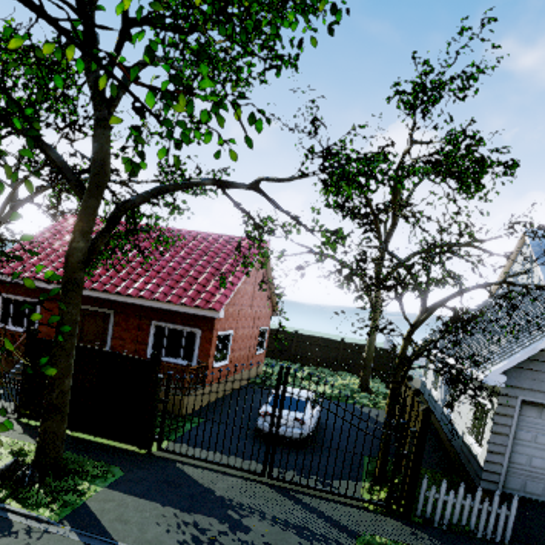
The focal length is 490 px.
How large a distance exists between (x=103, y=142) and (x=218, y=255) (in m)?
10.5

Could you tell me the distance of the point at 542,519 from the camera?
442 inches

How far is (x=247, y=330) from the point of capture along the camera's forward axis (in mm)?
22924

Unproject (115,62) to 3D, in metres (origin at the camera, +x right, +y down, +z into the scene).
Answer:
(-1.47, -1.89, 4.80)

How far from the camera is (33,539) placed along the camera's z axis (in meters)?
7.53

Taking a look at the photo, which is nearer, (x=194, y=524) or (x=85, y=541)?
(x=85, y=541)

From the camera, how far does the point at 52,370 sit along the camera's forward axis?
16.3ft

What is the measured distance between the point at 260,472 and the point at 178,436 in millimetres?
3219

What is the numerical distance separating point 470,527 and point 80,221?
10915mm

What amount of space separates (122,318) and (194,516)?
35.8 feet

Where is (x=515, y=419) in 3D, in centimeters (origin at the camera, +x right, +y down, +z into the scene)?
(606, 378, 1230)

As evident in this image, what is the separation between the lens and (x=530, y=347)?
40.5 feet

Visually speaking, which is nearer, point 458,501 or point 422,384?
point 458,501

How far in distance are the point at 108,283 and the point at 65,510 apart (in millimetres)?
11210

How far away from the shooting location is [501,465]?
1226cm

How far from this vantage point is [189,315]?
1820cm

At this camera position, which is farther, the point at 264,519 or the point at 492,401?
the point at 492,401

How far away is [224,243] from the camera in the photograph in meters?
22.5

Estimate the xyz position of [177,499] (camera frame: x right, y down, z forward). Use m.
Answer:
(-2.05, 4.89, 9.81)

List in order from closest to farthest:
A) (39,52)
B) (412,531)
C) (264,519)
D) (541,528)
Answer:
(39,52) < (264,519) < (412,531) < (541,528)

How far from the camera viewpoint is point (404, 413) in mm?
16030

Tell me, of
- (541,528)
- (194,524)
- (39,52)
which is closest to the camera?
(39,52)

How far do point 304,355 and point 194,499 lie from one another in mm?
24936
